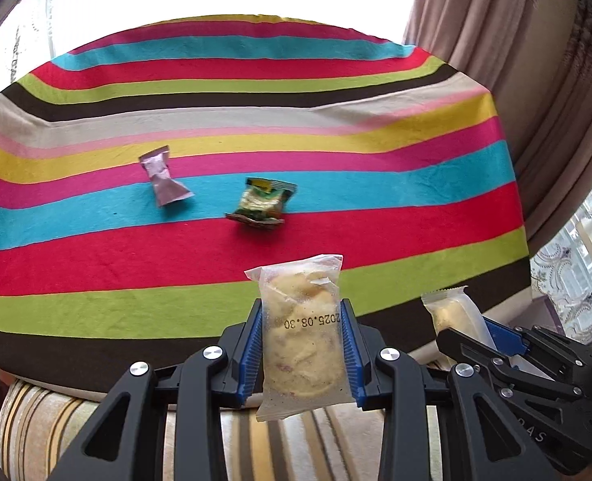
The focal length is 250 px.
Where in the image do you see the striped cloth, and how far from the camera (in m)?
(344, 235), 0.238 m

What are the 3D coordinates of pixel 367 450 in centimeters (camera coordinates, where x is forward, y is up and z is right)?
(10.3, -12.3, 4.1)

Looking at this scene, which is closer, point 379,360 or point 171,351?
point 379,360

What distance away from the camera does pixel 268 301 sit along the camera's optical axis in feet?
0.358

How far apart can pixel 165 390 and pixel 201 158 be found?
271mm

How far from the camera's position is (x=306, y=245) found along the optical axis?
0.735ft

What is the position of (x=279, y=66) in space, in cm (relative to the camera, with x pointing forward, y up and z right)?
(40.9, 34.7, -3.6)

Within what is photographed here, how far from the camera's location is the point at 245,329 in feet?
0.300

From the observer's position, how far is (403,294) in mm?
207

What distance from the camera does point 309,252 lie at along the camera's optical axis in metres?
0.220

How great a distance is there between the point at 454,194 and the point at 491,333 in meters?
0.234

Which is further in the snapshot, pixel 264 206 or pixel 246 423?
pixel 264 206

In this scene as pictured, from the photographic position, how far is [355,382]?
72 mm

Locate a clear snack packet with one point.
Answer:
(303, 336)

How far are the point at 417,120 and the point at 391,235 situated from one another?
0.716ft

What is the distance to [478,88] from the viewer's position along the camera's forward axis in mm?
278

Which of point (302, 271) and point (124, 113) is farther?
point (124, 113)

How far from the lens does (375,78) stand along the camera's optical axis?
0.401 m

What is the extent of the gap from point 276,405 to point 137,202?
0.235 m
